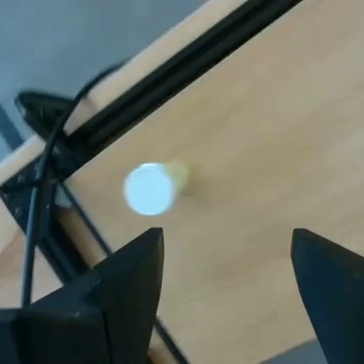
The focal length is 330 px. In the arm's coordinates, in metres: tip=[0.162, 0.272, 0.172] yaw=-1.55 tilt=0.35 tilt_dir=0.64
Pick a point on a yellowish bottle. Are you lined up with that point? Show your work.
Yellowish bottle: pixel (149, 189)
Where the gripper would land: (250, 201)
Offset right in the image: about -0.048 m
Offset up in the image: about 0.013 m
Image right, in the arm's axes = (cos(yaw), sin(yaw)) = (cos(-1.55), sin(-1.55)) = (0.021, -1.000)
Image up, in the arm's axes = (-sin(yaw), cos(yaw)) = (1.000, 0.021)
Move = offset right * image right + offset up * image up = -0.048 * (0.021, -1.000) + 0.013 * (1.000, 0.021) = (0.012, 0.048) m
New position = tip + move = (0.162, 0.272) + (0.012, 0.048) = (0.174, 0.320) m
Length of the move = sqrt(0.012^2 + 0.048^2) = 0.049 m
Lined up (within 0.02 m)? 0.049 >= 0.02, so no
